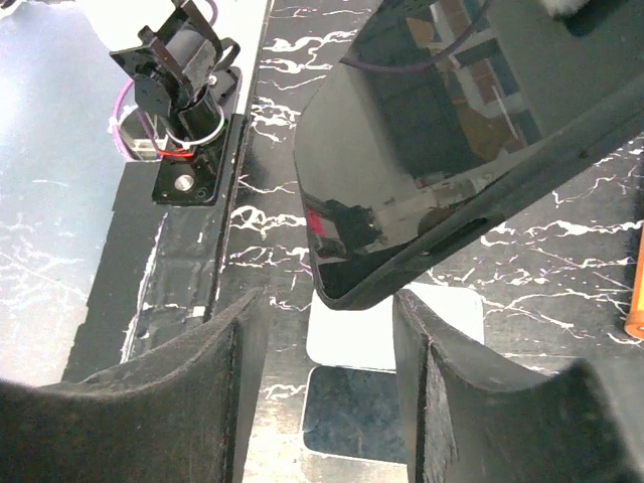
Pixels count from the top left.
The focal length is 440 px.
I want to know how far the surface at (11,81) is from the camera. Around 600 mm.
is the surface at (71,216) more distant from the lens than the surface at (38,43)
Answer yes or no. no
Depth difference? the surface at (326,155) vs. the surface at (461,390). About 74 mm further away.
